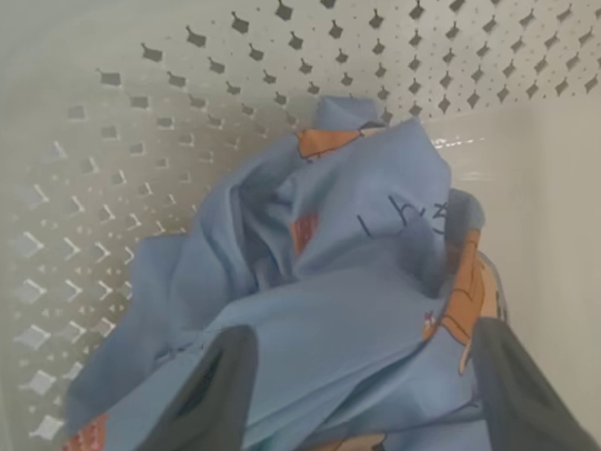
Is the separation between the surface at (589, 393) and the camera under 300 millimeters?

yes

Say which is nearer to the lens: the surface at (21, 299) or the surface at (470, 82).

the surface at (21, 299)

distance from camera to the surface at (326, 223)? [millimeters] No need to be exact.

183 millimeters

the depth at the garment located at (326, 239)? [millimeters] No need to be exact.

182 millimeters

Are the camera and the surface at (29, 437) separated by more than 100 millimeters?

yes

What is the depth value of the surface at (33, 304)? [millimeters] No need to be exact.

175 millimeters

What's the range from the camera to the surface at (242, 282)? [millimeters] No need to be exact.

196 millimeters

